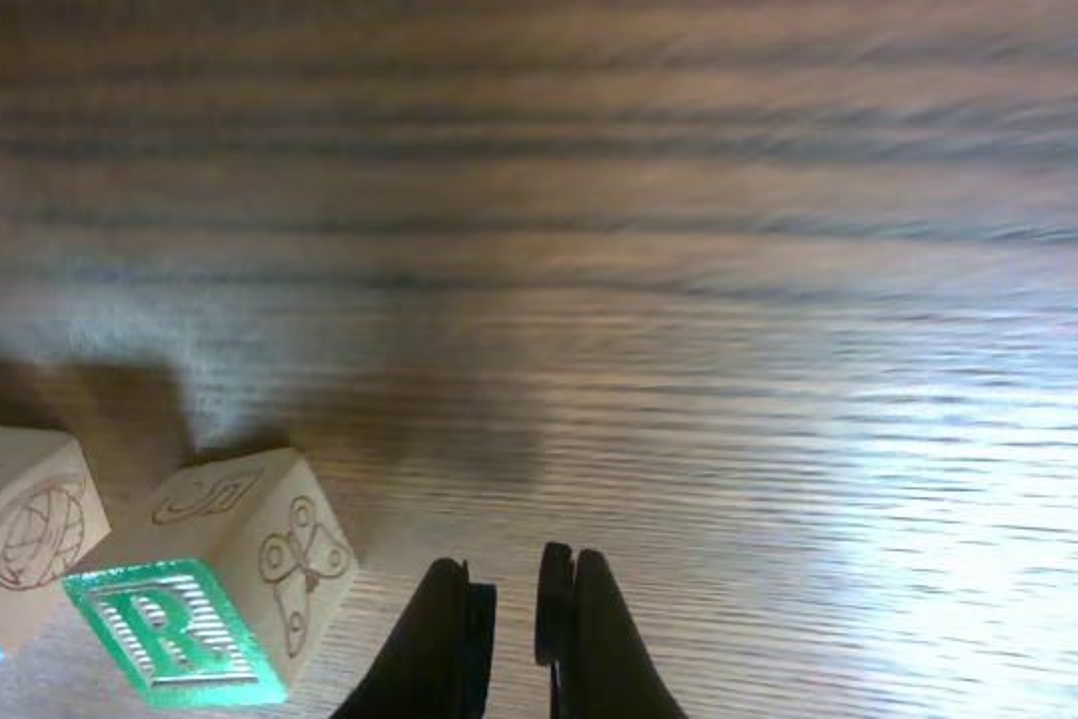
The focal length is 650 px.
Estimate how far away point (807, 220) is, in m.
0.08
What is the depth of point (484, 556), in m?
0.12
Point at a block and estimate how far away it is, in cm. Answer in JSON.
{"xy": [208, 590], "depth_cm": 9.5}
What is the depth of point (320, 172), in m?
0.10
